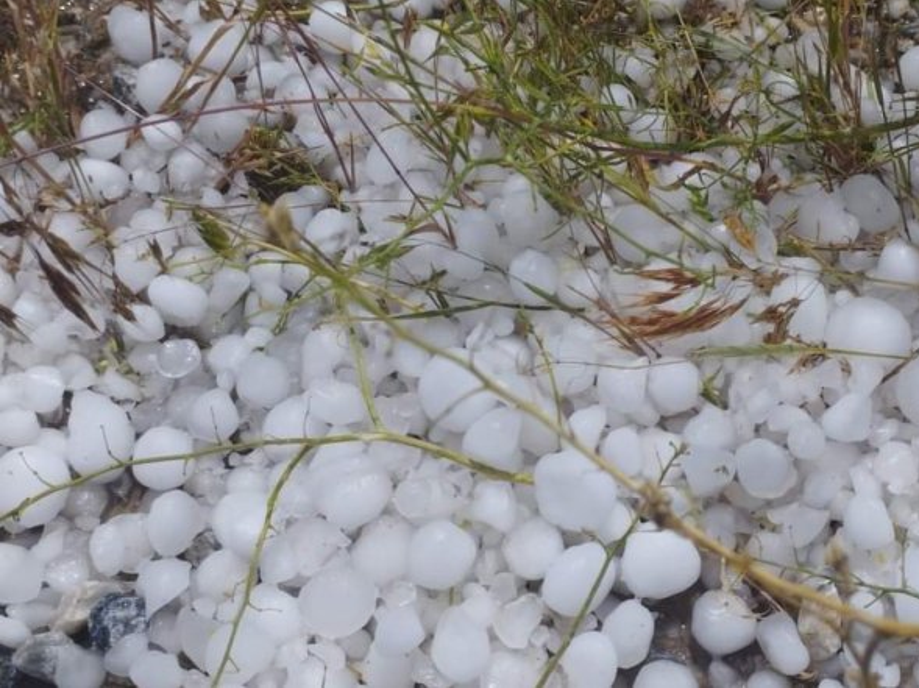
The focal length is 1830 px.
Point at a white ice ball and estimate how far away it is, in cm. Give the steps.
Location: (99, 436)
Edges: (92, 392), (105, 481)
Apparent span = sqrt((105 - 92)**2 + (481 - 392)**2) = 90 px
True span ~ 1.5 cm
Depth = focal length * true span / apparent span = 1830 * 1.5 / 90 = 30.5 cm
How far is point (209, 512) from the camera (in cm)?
30.5
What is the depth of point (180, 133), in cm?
32.4
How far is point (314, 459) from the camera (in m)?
0.30
